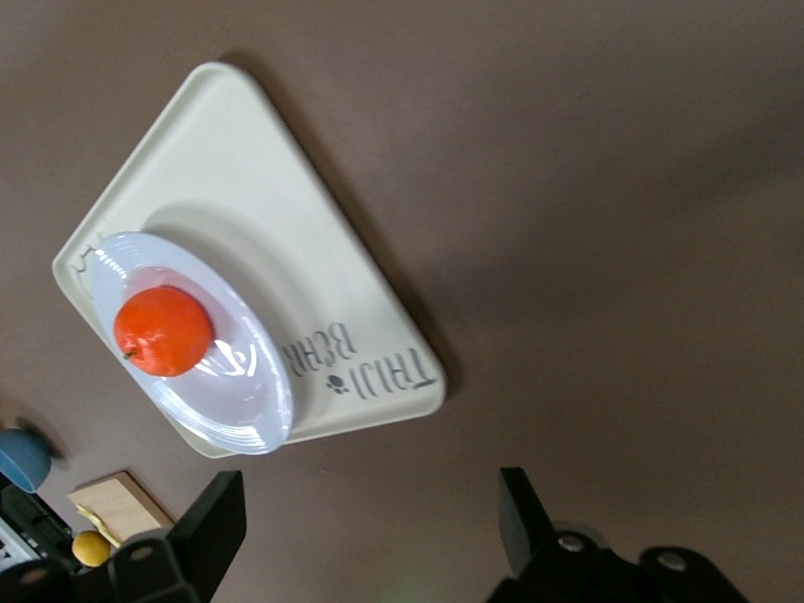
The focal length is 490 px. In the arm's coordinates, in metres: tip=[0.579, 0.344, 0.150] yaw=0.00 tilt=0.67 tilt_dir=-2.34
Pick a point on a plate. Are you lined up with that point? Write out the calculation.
Plate: pixel (233, 398)
Going straight down, the gripper lands at: (512, 279)
Gap right in the image ≈ -0.256 m
Gap up in the image ≈ -0.198 m
Image right, in the arm's axes = (cos(yaw), sin(yaw)) = (cos(0.00), sin(0.00)) = (1.000, 0.000)
Image up, in the arm's axes = (-sin(yaw), cos(yaw)) = (0.000, 1.000)
Move = gap right × image right + gap up × image up = -0.256 × (1.000, 0.000) + (-0.198) × (0.000, 1.000) = (-0.256, -0.198) m
Goal = tip + move = (0.579, 0.344) + (-0.256, -0.198) = (0.323, 0.146) m
Distance to move = √((-0.256)² + (-0.198)²) = 0.324 m
Lined up (within 0.02 m)? 0.324 ≥ 0.02, so no
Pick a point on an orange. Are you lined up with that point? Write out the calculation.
Orange: pixel (163, 327)
Going straight down, the gripper lands at: (512, 279)
Gap right in the image ≈ -0.256 m
Gap up in the image ≈ -0.084 m
Image right, in the arm's axes = (cos(yaw), sin(yaw)) = (cos(0.00), sin(0.00)) = (1.000, 0.000)
Image up, in the arm's axes = (-sin(yaw), cos(yaw)) = (0.000, 1.000)
Move = gap right × image right + gap up × image up = -0.256 × (1.000, 0.000) + (-0.084) × (0.000, 1.000) = (-0.256, -0.084) m
Goal = tip + move = (0.579, 0.344) + (-0.256, -0.084) = (0.323, 0.260) m
Distance to move = √((-0.256)² + (-0.084)²) = 0.269 m
Lined up (within 0.02 m)? 0.269 ≥ 0.02, so no
